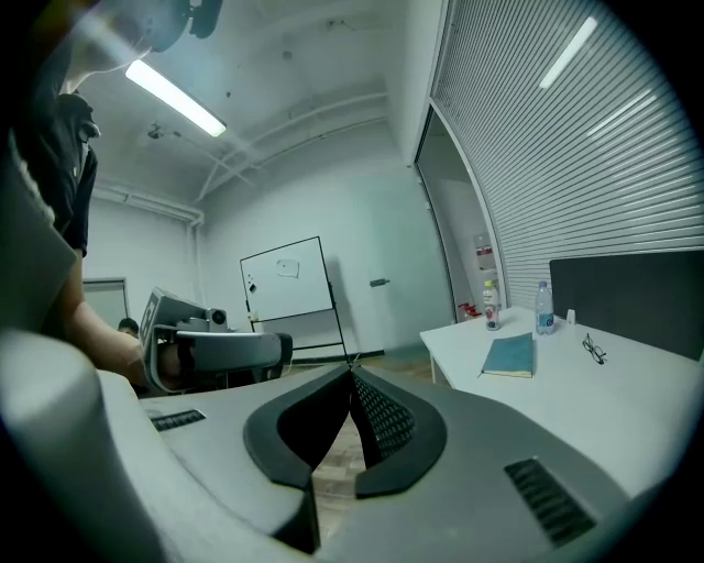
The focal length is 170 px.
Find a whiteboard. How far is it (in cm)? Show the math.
Location: (287, 280)
Endpoints: (279, 248), (292, 316)
Span in pixels = √((292 − 279)² + (316 − 248)²) = 69 px
True span ≈ 86.8 cm
Depth = focal length × true span / span in pixels = 170 × 86.8 / 69 = 213.9 cm
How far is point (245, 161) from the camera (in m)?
2.059
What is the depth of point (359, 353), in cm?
219.2
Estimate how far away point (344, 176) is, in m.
2.135
